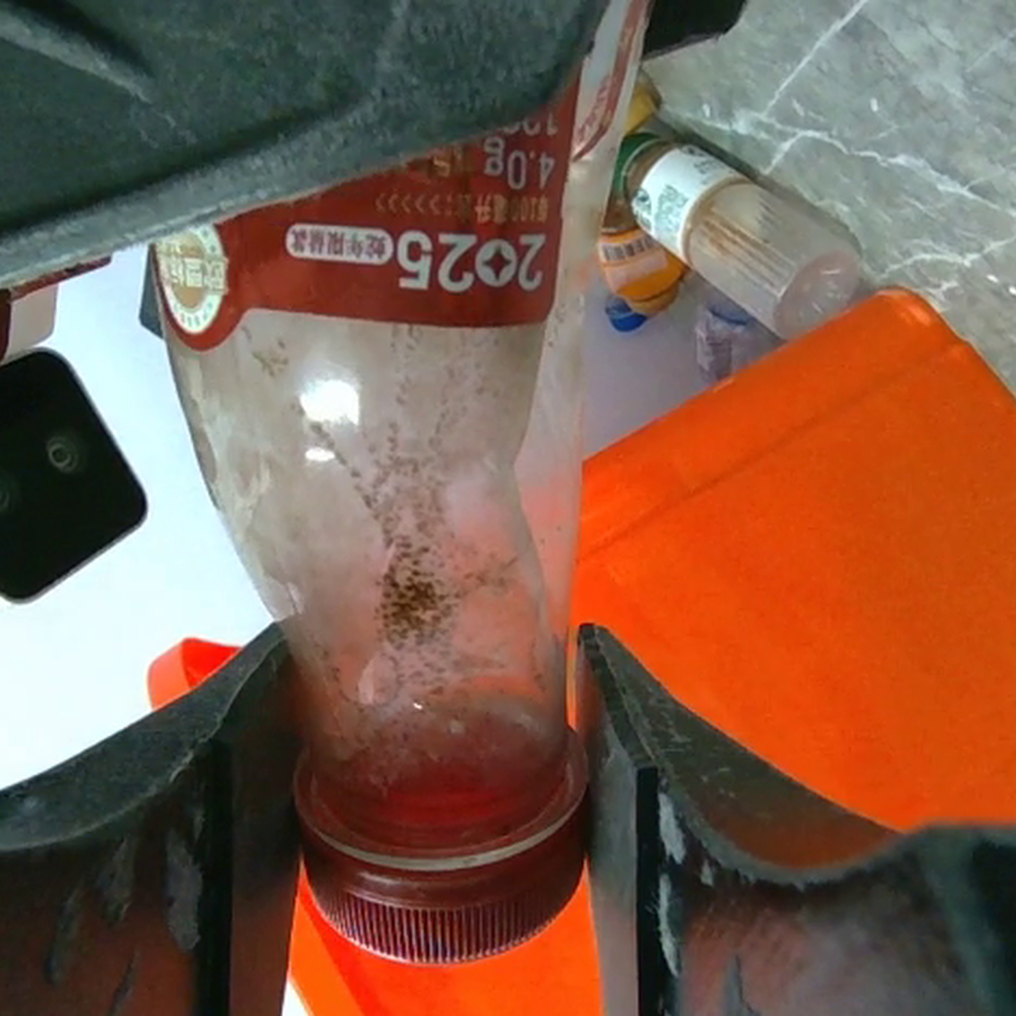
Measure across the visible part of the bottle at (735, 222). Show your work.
Actual span: about 5.0 cm
Endpoints: (698, 272), (761, 189)
Span in the image = sqrt((761 - 698)^2 + (272 - 189)^2) = 104 px
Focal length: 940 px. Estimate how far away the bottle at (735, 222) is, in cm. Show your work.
Distance = focal length * actual span / span in the image = 940 * 5.0 / 104 = 45.2 cm
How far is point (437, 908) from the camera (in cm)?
11.9
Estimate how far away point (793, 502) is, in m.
0.400
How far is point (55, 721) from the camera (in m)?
0.740
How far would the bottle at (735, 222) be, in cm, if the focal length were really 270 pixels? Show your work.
Distance = focal length * actual span / span in the image = 270 * 5.0 / 104 = 13.0 cm
